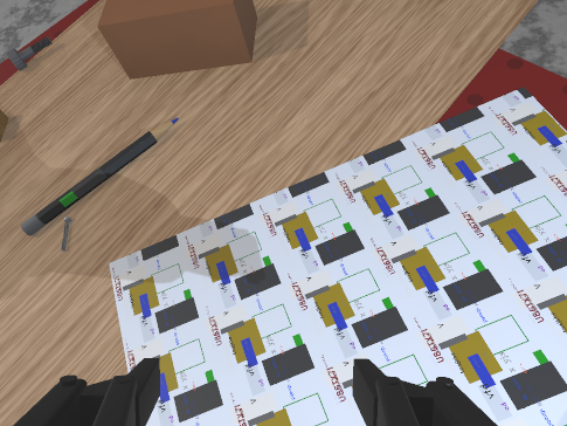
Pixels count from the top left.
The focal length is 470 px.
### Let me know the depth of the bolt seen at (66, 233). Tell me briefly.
The bolt seen at (66, 233) has a depth from the camera of 32.8 cm.

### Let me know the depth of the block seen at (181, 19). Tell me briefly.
The block seen at (181, 19) has a depth from the camera of 35.2 cm.

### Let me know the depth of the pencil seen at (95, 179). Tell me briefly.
The pencil seen at (95, 179) has a depth from the camera of 34.1 cm.

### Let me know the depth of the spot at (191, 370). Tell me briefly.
The spot at (191, 370) has a depth from the camera of 26.2 cm.

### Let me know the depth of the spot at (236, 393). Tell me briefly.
The spot at (236, 393) has a depth from the camera of 25.0 cm.

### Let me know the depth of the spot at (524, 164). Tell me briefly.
The spot at (524, 164) has a depth from the camera of 29.0 cm.

